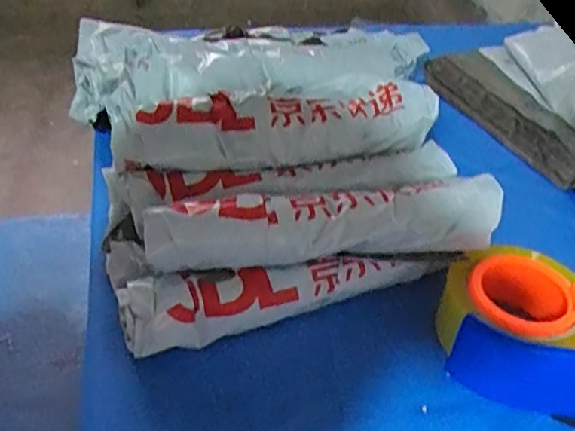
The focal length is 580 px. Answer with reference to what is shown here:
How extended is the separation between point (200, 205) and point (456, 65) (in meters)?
0.473

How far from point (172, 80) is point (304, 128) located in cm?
12.0

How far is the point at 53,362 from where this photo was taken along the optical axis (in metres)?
0.631

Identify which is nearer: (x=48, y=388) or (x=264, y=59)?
(x=264, y=59)

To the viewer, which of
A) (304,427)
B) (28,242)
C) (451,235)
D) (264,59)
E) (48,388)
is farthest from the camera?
(28,242)

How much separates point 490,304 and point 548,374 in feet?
0.190

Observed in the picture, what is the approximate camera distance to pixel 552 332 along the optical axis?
15.41 inches

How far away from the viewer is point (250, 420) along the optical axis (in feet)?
1.239

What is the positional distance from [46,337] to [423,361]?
0.438m

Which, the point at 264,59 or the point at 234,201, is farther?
the point at 264,59

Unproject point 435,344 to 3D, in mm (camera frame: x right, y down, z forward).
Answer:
(108, 94, 423)

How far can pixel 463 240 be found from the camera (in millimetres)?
432

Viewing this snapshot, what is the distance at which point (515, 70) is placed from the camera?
0.732 metres

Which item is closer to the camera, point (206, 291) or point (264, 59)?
point (206, 291)

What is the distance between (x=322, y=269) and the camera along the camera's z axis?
1.388 feet

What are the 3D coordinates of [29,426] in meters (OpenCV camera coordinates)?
(-0.256, 0.209, 0.580)

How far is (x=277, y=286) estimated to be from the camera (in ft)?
1.351

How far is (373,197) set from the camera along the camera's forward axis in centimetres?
42.3

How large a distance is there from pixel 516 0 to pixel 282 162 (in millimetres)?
1655

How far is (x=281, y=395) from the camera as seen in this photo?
39.2 cm

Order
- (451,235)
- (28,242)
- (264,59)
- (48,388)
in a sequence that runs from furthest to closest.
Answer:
(28,242) > (48,388) > (264,59) > (451,235)

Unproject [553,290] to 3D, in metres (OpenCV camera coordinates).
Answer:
(0.190, 0.054, 0.418)

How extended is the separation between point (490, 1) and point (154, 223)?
1.774 m
